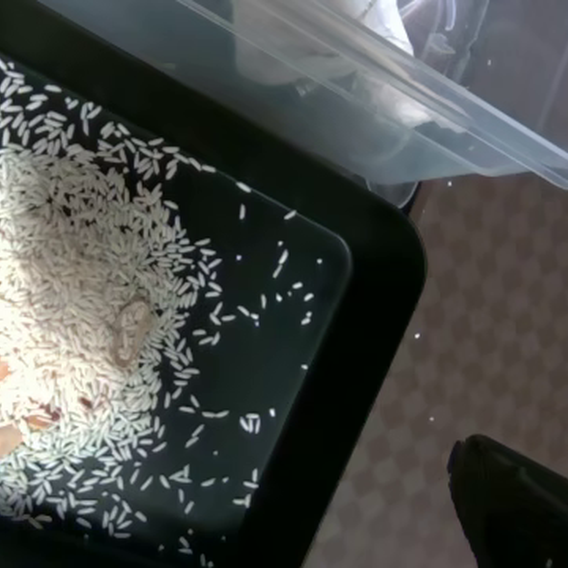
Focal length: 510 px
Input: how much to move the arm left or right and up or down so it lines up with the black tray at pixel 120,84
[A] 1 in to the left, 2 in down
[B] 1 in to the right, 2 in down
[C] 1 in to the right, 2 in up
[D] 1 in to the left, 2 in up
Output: D
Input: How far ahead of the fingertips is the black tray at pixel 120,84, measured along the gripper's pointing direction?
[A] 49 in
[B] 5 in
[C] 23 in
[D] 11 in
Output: B
